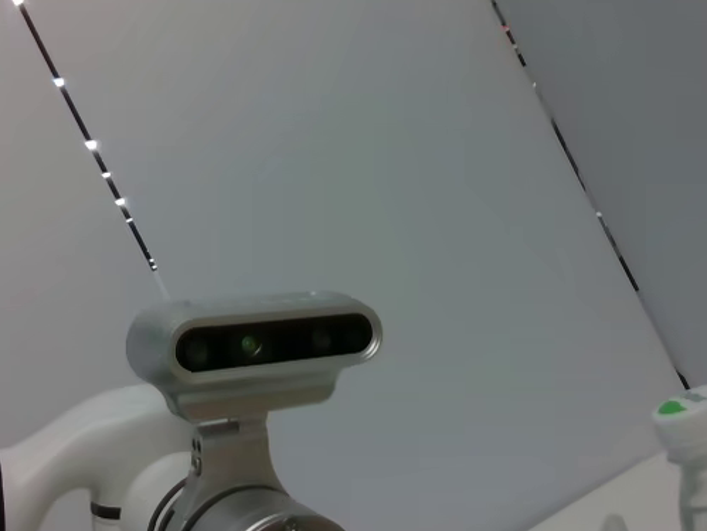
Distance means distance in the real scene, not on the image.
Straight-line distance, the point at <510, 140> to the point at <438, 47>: 112 mm.
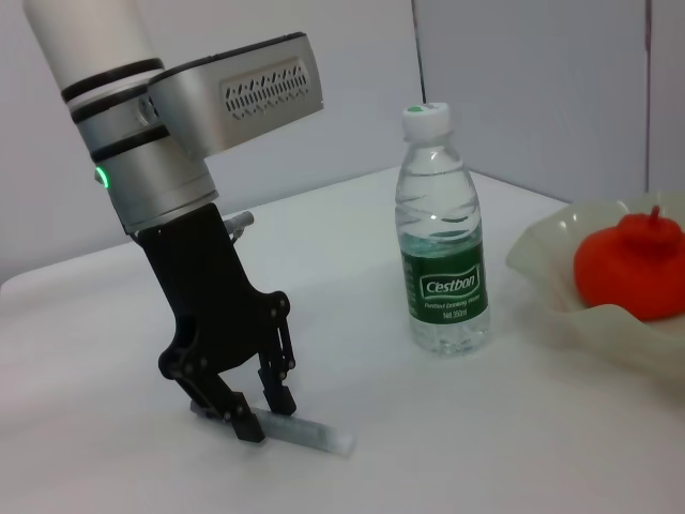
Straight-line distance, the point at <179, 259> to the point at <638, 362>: 304 mm.
